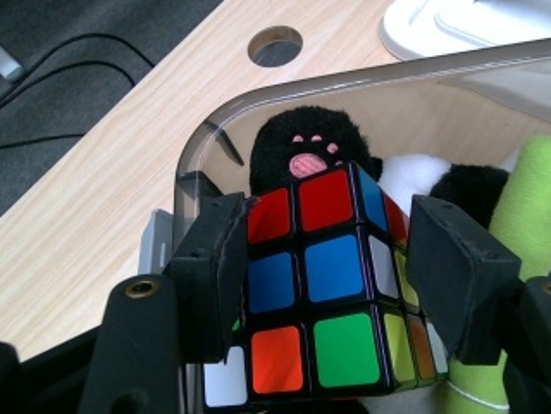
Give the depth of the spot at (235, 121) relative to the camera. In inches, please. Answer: Approximately 5.6 in.
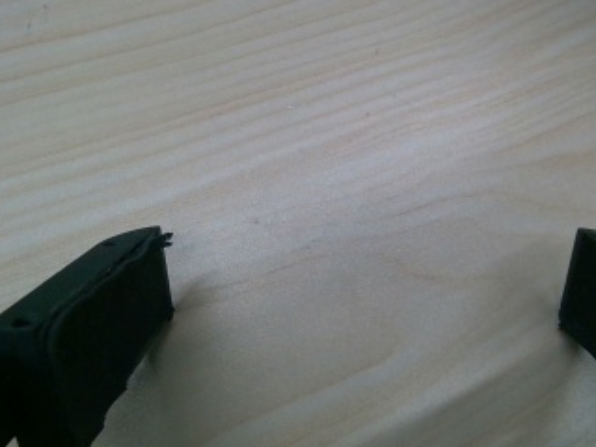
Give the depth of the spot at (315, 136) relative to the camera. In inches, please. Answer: Approximately 4.7 in.
